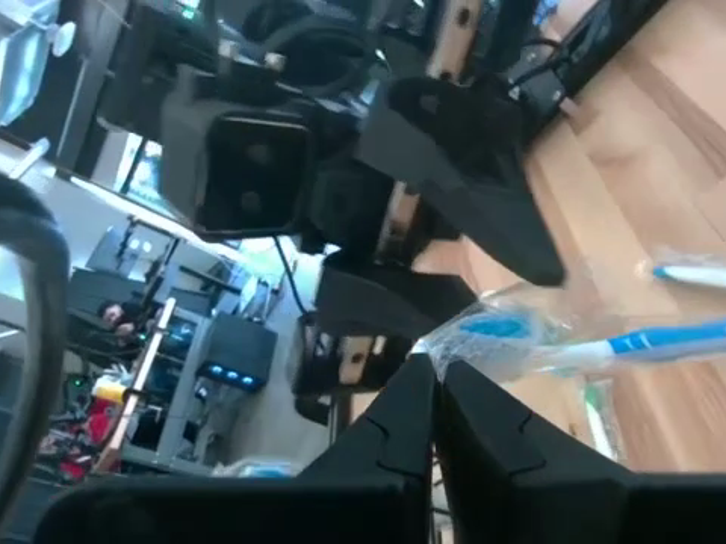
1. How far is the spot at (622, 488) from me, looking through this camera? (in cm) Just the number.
3.5
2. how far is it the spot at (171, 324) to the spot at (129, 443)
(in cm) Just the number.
96.5
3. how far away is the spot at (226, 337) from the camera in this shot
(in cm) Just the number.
365.0
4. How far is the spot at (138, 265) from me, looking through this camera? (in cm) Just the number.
422.3
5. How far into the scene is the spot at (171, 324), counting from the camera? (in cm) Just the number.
382.7
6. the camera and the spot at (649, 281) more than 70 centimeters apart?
no
